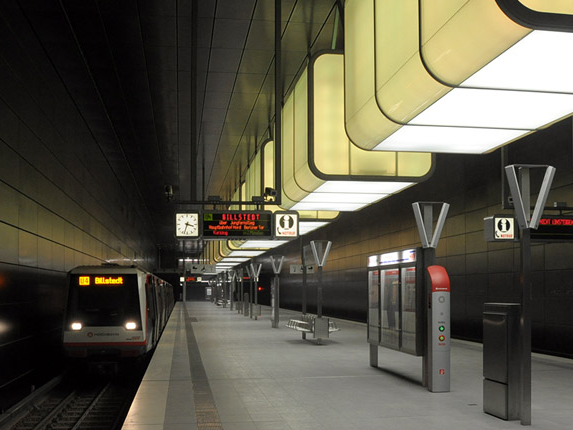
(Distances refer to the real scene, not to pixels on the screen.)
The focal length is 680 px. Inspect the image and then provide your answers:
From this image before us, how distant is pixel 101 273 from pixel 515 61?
1235 cm

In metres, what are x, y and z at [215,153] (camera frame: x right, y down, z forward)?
(-2.46, -2.14, 24.13)

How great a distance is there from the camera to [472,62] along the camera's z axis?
5224mm

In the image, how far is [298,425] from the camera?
7.65 meters

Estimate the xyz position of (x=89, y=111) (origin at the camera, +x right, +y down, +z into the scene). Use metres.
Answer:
(-5.30, -2.78, 18.89)

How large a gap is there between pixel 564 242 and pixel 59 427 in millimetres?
10060

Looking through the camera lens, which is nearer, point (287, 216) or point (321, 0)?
point (321, 0)

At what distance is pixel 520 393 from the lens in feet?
24.6

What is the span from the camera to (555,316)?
14875 millimetres

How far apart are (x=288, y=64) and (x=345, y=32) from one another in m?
4.84

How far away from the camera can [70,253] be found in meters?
18.3

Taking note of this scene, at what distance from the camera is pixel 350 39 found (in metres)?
9.72

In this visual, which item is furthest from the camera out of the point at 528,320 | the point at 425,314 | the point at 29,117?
the point at 29,117

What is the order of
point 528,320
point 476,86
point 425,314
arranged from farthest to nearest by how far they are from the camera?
point 425,314 > point 528,320 > point 476,86

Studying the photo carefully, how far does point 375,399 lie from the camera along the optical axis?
30.7ft

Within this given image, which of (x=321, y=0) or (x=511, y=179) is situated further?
(x=321, y=0)

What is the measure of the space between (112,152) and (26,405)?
1295 centimetres

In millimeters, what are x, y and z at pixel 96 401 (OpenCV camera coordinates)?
(-3906, 3856, 14173)

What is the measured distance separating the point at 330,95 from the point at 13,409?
24.8 feet

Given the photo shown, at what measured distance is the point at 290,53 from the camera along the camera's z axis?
14095mm

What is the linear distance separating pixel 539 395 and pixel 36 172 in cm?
1032

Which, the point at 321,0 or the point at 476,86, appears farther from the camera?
the point at 321,0

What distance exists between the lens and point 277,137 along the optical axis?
12.0 meters
